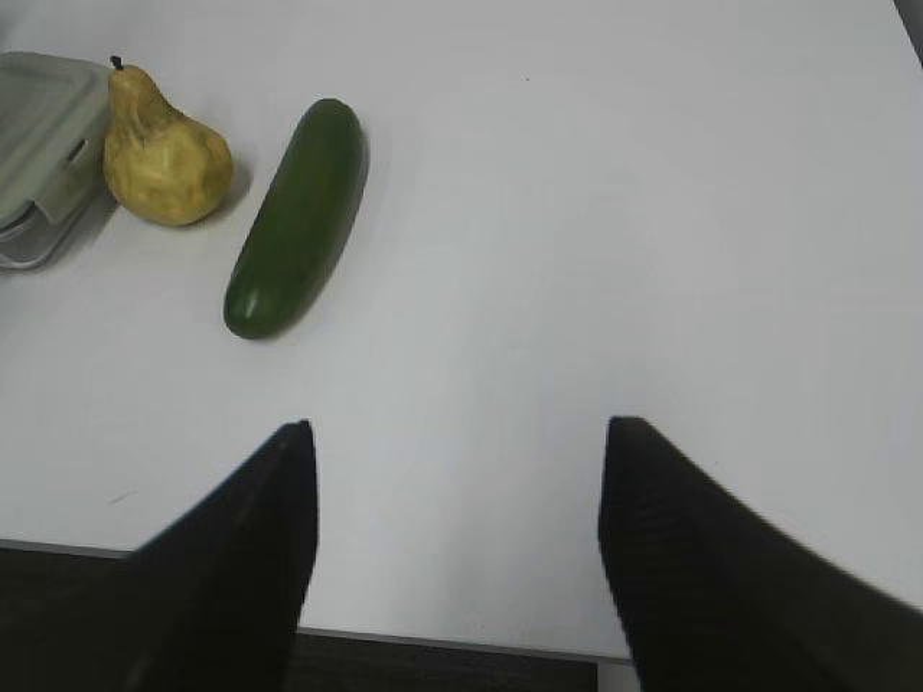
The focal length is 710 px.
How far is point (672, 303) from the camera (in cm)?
42.5
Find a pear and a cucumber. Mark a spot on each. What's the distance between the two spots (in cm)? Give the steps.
Pear: at (163, 152), depth ≈ 41.3 cm
Cucumber: at (299, 216), depth ≈ 41.4 cm
Gap in the image plane ≈ 8.6 cm
Depth gap = 41.4 − 41.3 = 0.1 cm
Distance = √(gap in the image plane² + depth gap²) = √(8.6² + 0.1²) = 8.6 cm
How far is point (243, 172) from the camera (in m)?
0.485
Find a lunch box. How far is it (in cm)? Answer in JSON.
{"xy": [43, 130], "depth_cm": 41.2}
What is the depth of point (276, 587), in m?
0.097
